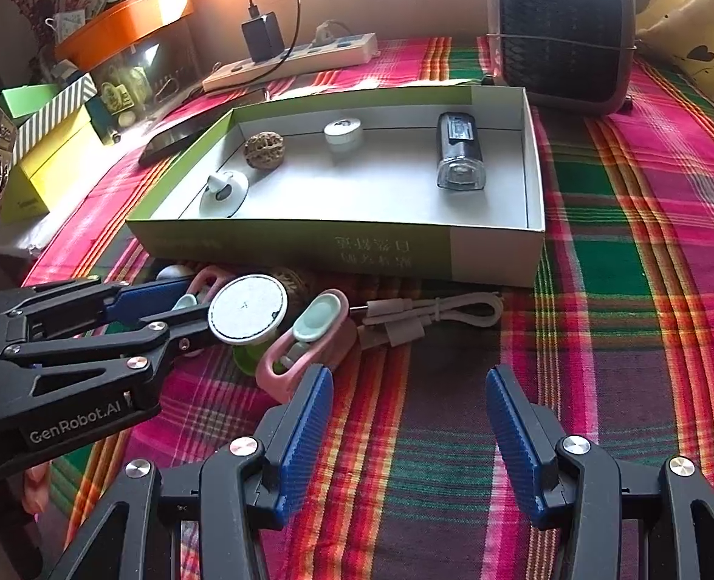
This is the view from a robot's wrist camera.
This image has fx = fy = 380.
What distance is the surface at (x=233, y=574) from the camera at? Report lengths in mm.
Roughly 46 millimeters.
Less than 200 millimeters between the lens and the surface at (x=316, y=0)? True or false?
False.
Find how much deeper the surface at (x=434, y=98) is than the surface at (x=638, y=248) in this image. Report lengths in mm.
Roughly 82 millimeters.
The surface at (x=394, y=538) nearer to the lens than the surface at (x=633, y=309)? True or false?
True.
how far between the surface at (x=633, y=309) and the surface at (x=434, y=98)
Report lengths in mm.
Roughly 189 millimeters.
